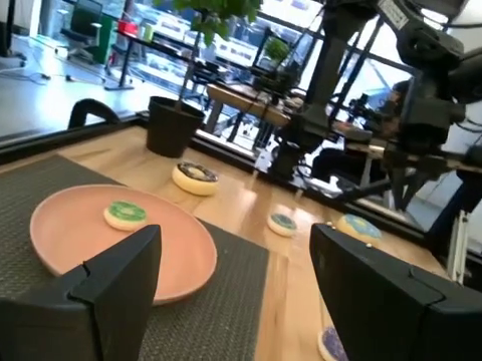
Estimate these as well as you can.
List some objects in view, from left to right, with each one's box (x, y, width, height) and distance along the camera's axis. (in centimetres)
1. pink plate: [30, 186, 187, 119]; 34.4 cm
2. black office chair: [60, 0, 42, 64]; 446.4 cm
3. green toy donut: [103, 201, 44, 31]; 37.9 cm
4. black plant pot: [147, 96, 58, 62]; 64.4 cm
5. chocolate toy donut: [172, 161, 46, 35]; 54.5 cm

